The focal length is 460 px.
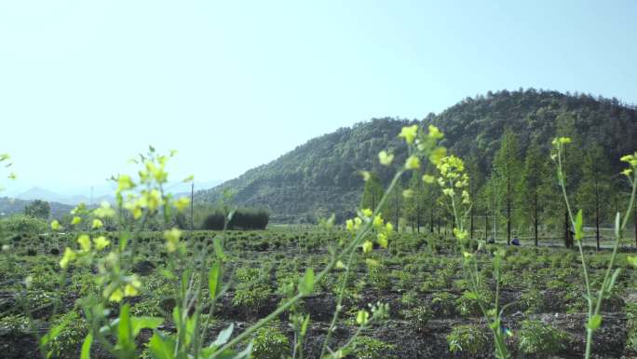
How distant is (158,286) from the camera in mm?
9648

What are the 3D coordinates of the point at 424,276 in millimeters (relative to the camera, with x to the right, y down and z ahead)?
(2762, 2531, 12148)

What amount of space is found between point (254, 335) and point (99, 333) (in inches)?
211

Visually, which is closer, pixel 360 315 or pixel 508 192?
pixel 360 315

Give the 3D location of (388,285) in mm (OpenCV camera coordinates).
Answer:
(1547, 2335, 10227)

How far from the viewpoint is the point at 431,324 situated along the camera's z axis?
7.58m

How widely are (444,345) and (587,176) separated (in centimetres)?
2647

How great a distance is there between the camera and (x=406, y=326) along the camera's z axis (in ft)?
23.8

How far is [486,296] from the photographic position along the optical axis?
8766 millimetres

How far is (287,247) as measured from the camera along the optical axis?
79.9ft

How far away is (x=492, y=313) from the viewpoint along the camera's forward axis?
213 cm

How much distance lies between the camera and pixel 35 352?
19.7 feet

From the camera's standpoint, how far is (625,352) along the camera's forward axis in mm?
6648

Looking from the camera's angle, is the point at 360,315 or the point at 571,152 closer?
the point at 360,315

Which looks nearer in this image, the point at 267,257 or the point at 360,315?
the point at 360,315

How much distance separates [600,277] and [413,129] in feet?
46.0

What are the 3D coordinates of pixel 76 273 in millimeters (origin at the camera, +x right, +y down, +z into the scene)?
(-6120, 2382, 11773)

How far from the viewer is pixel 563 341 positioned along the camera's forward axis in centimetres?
656

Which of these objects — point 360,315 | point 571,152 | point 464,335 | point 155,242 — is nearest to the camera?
point 360,315

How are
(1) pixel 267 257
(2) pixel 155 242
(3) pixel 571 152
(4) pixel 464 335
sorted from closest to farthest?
(4) pixel 464 335 → (1) pixel 267 257 → (2) pixel 155 242 → (3) pixel 571 152

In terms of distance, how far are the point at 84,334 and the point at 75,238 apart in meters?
5.14

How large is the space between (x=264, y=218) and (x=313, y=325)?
5597 centimetres

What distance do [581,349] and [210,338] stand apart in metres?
5.21
